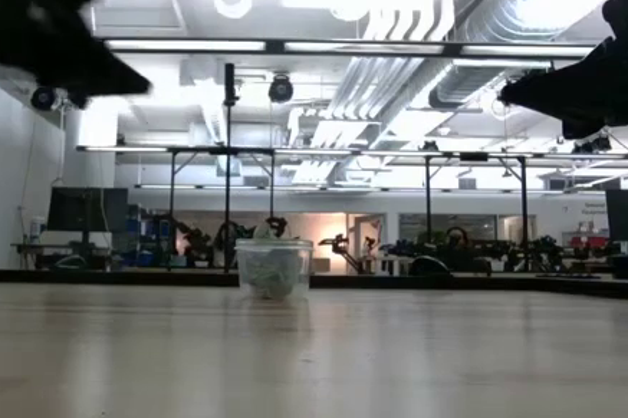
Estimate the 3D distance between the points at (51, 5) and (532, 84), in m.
0.414
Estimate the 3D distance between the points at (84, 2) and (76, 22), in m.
0.076
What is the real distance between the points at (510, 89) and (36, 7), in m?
0.390
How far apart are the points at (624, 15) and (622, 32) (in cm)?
1.6
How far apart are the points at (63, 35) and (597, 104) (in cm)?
43.6
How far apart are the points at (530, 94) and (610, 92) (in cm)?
5.6
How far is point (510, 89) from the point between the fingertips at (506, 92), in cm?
0.6
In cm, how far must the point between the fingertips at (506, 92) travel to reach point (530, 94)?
2.0
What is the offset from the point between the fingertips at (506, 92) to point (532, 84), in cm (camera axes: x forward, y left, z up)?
-1.4, -1.4, 0.3
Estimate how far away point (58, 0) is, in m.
0.410
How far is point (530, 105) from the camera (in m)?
0.413
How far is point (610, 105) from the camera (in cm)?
36.4
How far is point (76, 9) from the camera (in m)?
0.442
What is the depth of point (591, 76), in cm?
38.6
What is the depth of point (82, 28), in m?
0.394
